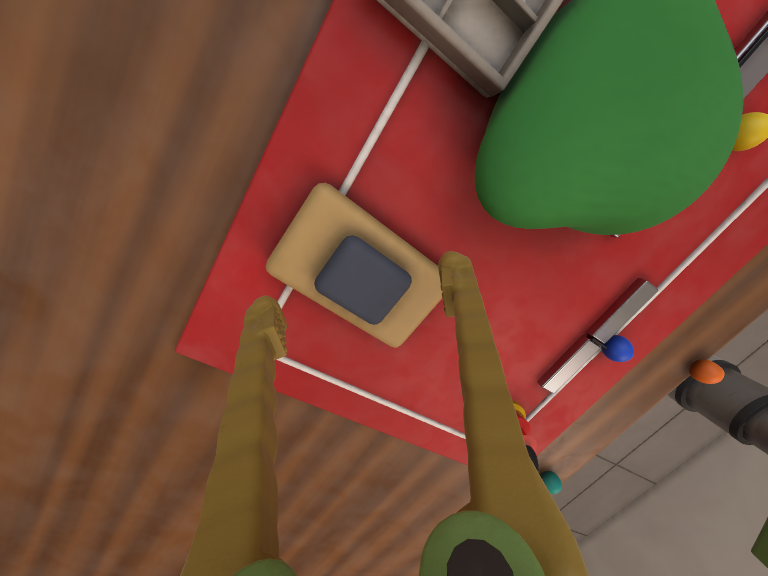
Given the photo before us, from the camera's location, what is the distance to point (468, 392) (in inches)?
2.96

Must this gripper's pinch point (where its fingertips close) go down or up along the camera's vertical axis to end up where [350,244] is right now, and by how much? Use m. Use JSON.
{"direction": "up", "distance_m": 0.031}

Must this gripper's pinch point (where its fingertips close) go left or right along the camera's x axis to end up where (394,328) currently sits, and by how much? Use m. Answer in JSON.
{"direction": "right", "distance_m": 0.023}

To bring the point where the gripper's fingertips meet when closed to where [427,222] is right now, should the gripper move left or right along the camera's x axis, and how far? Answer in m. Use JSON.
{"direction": "right", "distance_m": 0.049}

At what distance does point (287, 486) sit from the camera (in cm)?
33.7

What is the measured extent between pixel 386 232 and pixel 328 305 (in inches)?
2.85

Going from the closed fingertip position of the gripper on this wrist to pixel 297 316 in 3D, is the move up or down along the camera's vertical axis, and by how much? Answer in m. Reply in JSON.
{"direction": "down", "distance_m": 0.023}

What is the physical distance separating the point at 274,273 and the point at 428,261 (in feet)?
0.382

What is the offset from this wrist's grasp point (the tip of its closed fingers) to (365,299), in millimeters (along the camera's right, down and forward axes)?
(1, 6, 30)

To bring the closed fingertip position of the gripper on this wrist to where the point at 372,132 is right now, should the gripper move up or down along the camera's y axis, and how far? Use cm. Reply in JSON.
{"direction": "up", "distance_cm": 11.1}

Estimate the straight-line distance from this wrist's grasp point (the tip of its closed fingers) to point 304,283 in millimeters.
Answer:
59

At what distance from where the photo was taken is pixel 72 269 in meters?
0.219

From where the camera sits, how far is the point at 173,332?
9.75 inches

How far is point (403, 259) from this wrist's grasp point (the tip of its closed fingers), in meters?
0.053

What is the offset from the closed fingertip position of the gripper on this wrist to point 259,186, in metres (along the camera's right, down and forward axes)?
(-0.077, -0.076, 0.031)

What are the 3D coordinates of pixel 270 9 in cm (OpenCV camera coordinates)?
(-7.0, -17.1, 17.2)

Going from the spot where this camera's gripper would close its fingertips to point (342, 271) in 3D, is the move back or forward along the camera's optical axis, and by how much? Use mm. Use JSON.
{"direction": "forward", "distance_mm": 20}

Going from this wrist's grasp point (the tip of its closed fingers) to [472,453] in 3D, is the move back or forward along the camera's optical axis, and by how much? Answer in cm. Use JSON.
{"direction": "back", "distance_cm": 11.3}

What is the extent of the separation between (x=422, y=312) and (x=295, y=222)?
0.119m

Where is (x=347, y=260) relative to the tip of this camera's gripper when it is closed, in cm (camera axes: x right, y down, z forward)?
(-1.1, -2.1, 1.7)
